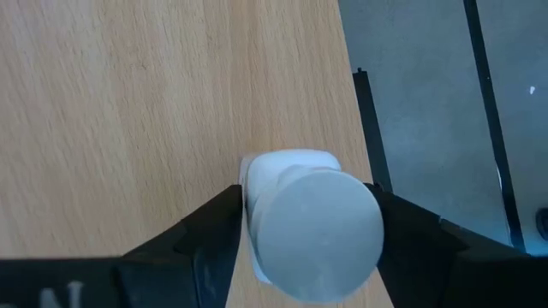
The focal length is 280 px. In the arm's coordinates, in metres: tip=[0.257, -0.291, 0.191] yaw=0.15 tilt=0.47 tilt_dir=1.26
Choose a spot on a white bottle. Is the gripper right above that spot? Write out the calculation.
White bottle: at (300, 215)
Going straight down, the gripper lands at: (300, 199)
Offset right in the image ≈ -0.010 m
Offset up in the image ≈ -0.001 m
Image right, in the arm's axes = (cos(yaw), sin(yaw)) = (cos(0.15), sin(0.15)) = (0.989, 0.149)
Image up, in the arm's axes = (-sin(yaw), cos(yaw)) = (-0.149, 0.989)
Move = offset right * image right + offset up * image up = -0.010 * (0.989, 0.149) + (-0.001) * (-0.149, 0.989) = (-0.010, -0.002) m
New position = tip + move = (0.257, -0.291) + (-0.010, -0.002) = (0.247, -0.293) m
Length of the move = sqrt((-0.010)^2 + (-0.002)^2) = 0.010 m
Lined up (within 0.02 m)? 0.010 < 0.02, so yes
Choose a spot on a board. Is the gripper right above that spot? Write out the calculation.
Board: at (129, 103)
Going straight down, the gripper lands at: (300, 199)
Offset right in the image ≈ -0.077 m
Offset up in the image ≈ 0.046 m
Image right, in the arm's axes = (cos(yaw), sin(yaw)) = (cos(0.15), sin(0.15)) = (0.989, 0.149)
Image up, in the arm's axes = (-sin(yaw), cos(yaw)) = (-0.149, 0.989)
Move = offset right * image right + offset up * image up = -0.077 * (0.989, 0.149) + 0.046 * (-0.149, 0.989) = (-0.083, 0.034) m
New position = tip + move = (0.257, -0.291) + (-0.083, 0.034) = (0.174, -0.257) m
Length of the move = sqrt((-0.083)^2 + 0.034^2) = 0.090 m
Lined up (within 0.02 m)? 0.090 >= 0.02, so no
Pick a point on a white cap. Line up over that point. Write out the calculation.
White cap: at (368, 231)
Going straight down, the gripper lands at: (300, 199)
Offset right in the image ≈ 0.010 m
Offset up in the image ≈ -0.007 m
Image right, in the arm's axes = (cos(yaw), sin(yaw)) = (cos(0.15), sin(0.15)) = (0.989, 0.149)
Image up, in the arm's axes = (-sin(yaw), cos(yaw)) = (-0.149, 0.989)
Move = offset right * image right + offset up * image up = 0.010 * (0.989, 0.149) + (-0.007) * (-0.149, 0.989) = (0.011, -0.005) m
New position = tip + move = (0.257, -0.291) + (0.011, -0.005) = (0.268, -0.296) m
Length of the move = sqrt(0.011^2 + (-0.005)^2) = 0.012 m
Lined up before moving (within 0.02 m)? 0.012 < 0.02, so yes
